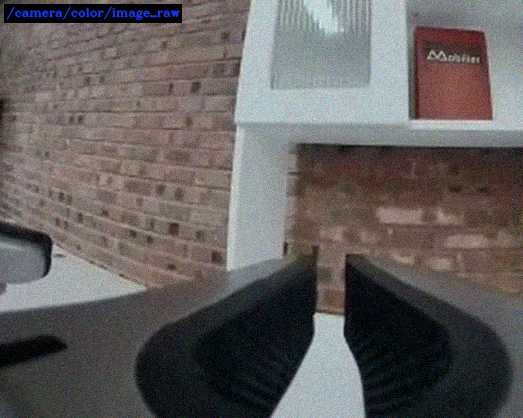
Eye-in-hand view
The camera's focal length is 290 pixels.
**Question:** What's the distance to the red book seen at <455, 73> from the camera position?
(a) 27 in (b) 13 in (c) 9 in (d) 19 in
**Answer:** (d) 19 in

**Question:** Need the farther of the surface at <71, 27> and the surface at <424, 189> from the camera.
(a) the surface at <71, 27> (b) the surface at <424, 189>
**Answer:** (a) the surface at <71, 27>

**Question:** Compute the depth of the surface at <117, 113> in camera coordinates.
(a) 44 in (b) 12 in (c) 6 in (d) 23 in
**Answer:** (a) 44 in

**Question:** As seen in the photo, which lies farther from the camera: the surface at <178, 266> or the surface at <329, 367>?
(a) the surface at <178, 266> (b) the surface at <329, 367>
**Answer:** (a) the surface at <178, 266>

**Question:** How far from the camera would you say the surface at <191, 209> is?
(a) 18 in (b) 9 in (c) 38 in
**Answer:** (c) 38 in

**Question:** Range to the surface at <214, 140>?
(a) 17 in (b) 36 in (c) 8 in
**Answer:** (b) 36 in

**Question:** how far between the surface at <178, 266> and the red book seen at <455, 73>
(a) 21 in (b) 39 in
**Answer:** (b) 39 in

